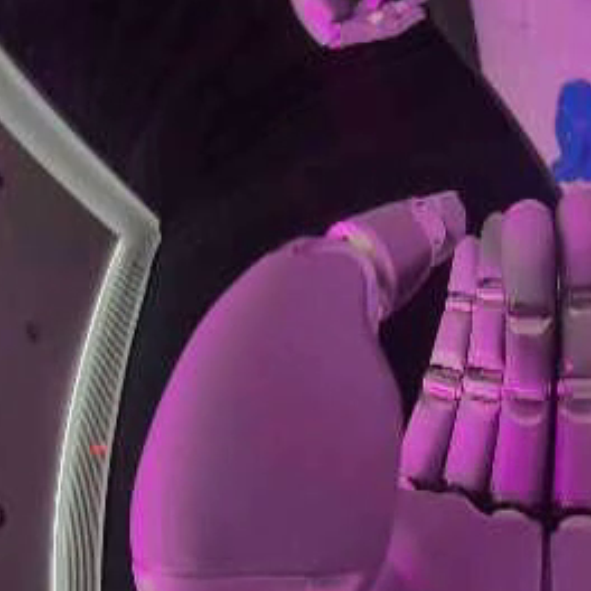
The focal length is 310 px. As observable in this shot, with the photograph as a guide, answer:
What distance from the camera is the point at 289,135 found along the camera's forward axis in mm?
1043

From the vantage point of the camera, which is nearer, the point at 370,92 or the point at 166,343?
the point at 370,92

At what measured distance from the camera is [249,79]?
1006mm

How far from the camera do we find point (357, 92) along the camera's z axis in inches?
35.43

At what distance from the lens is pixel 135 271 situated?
1.48 m

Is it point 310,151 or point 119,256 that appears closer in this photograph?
point 310,151

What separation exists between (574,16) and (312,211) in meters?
0.76

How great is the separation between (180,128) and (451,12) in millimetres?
1131

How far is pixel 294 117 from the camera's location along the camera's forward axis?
106.7 centimetres

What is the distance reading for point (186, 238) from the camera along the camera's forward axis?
1.30m

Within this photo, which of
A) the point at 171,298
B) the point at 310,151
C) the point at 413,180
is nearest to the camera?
the point at 413,180

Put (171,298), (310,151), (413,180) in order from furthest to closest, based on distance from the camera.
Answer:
(171,298) > (310,151) > (413,180)

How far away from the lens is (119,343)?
4.565 ft

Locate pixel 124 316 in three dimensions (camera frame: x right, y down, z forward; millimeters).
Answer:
(-848, 74, 1421)

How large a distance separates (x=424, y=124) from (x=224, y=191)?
0.79 m

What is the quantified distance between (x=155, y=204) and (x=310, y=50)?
101.3cm

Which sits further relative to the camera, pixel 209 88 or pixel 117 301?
pixel 117 301

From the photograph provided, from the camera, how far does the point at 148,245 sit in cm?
152.6

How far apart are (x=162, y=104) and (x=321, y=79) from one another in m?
0.66

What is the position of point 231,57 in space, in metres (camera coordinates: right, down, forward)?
(-0.260, -0.668, 0.981)

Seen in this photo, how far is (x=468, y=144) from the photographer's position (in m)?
0.59

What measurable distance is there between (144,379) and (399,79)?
130.2 centimetres

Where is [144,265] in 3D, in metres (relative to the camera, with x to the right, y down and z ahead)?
(-0.776, -0.124, 1.503)
